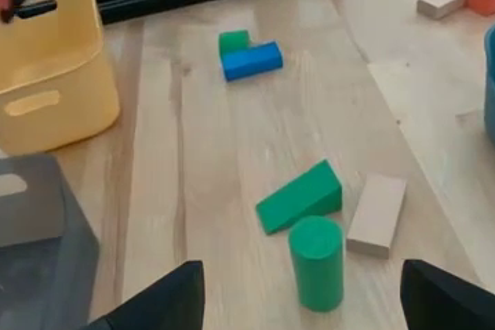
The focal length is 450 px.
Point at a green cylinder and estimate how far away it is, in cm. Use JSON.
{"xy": [316, 234], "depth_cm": 24.6}
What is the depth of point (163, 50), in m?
0.514
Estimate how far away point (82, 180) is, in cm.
39.4
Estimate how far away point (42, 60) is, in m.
0.525
